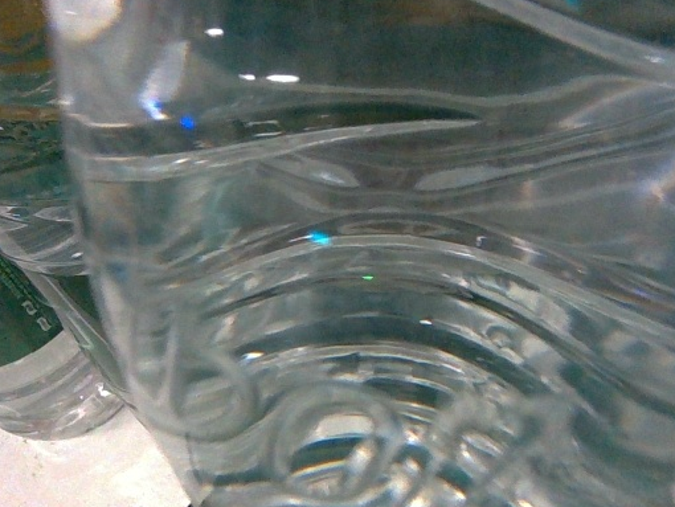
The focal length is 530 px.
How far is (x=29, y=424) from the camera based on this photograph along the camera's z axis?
19.2cm

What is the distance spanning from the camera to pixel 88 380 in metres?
0.184

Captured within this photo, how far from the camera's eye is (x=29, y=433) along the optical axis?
0.200 meters

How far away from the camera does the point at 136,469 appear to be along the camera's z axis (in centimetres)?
19.4

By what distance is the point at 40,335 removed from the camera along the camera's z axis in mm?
157

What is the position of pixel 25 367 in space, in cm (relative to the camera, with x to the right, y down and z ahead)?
(-9.6, 3.5, 16.2)

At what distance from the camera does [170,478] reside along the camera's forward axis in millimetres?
192

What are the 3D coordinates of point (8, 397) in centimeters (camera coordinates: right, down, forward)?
(-10.8, 4.8, 17.2)

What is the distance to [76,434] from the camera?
0.666 feet

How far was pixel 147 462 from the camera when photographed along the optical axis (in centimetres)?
19.6
